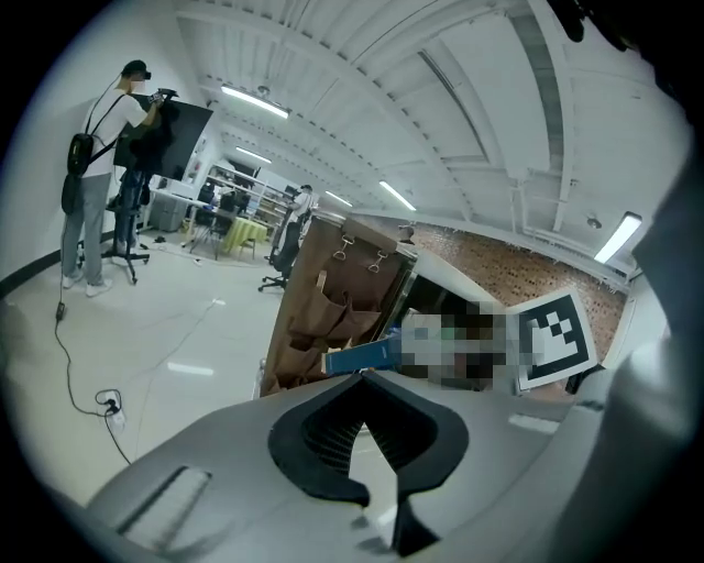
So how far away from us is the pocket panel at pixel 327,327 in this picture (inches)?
17.2
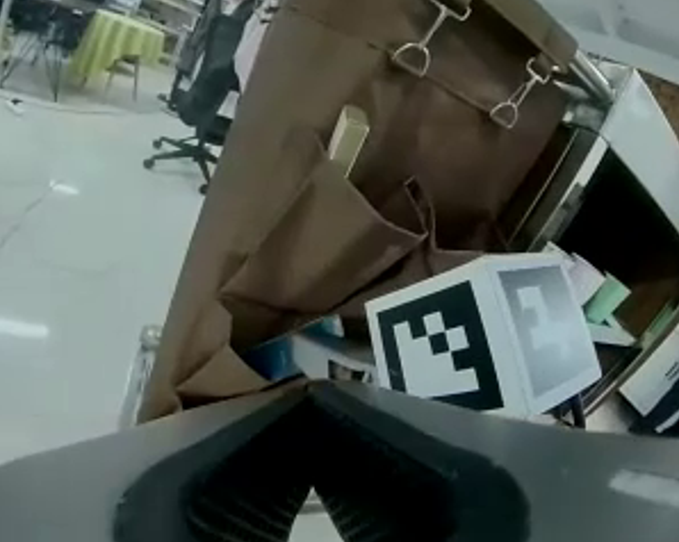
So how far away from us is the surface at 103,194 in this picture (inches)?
51.9
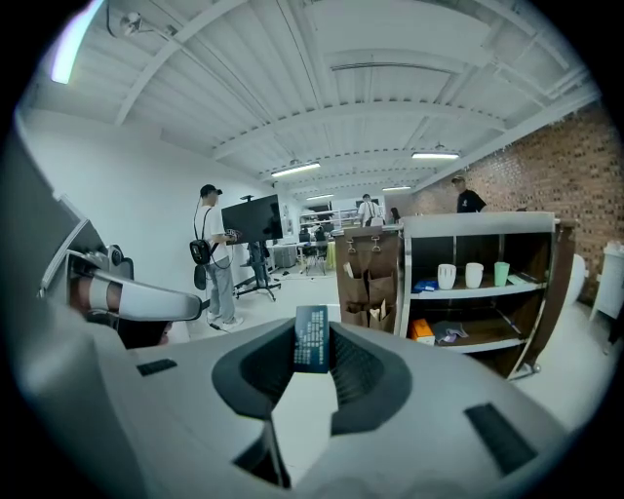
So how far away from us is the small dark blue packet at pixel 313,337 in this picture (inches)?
3.6
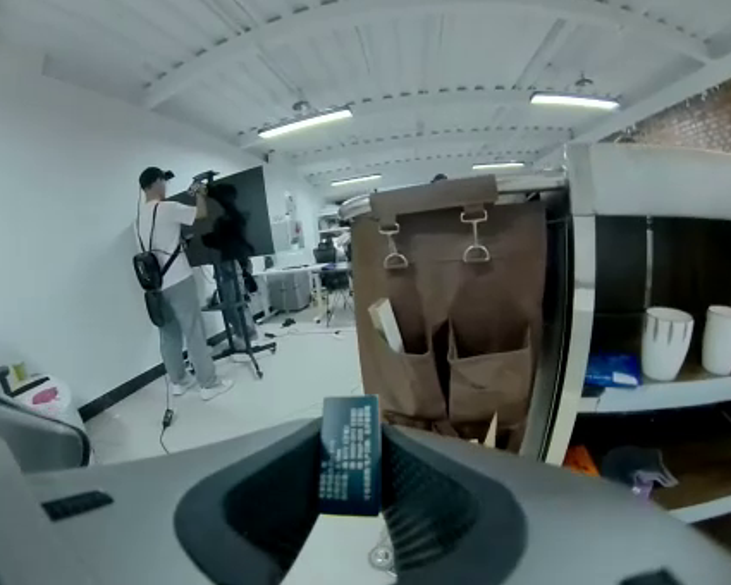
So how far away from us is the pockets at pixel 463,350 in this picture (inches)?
13.0
